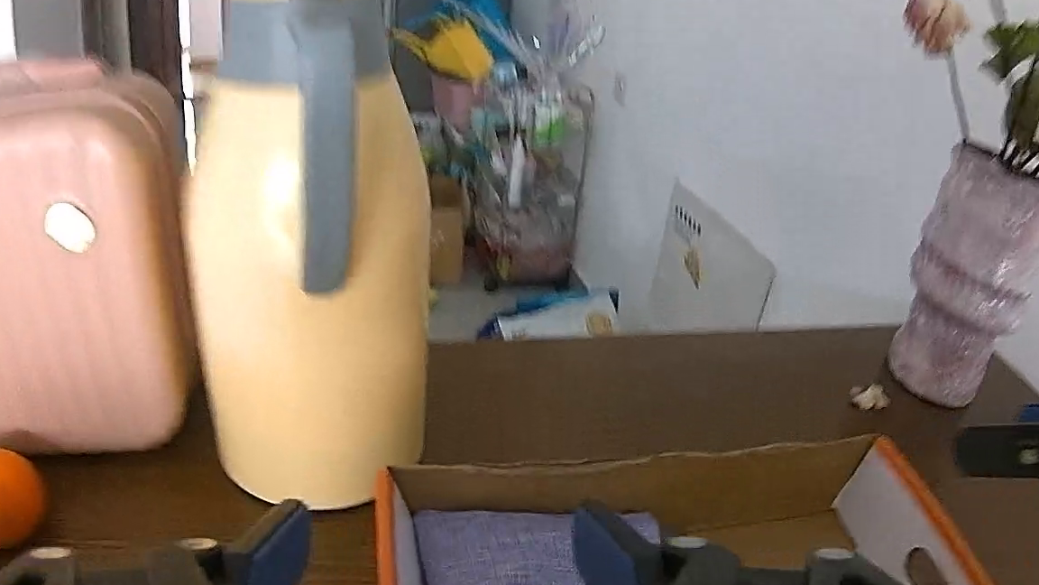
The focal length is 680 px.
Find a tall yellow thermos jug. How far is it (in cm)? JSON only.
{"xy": [305, 229], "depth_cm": 27.6}
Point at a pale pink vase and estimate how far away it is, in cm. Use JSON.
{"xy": [991, 225], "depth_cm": 43.3}
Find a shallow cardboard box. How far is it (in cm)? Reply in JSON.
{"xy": [786, 502], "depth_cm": 39.8}
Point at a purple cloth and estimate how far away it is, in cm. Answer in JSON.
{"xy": [501, 576], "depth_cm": 32.3}
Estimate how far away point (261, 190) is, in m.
0.30
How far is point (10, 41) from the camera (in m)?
1.90
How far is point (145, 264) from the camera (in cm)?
34.6
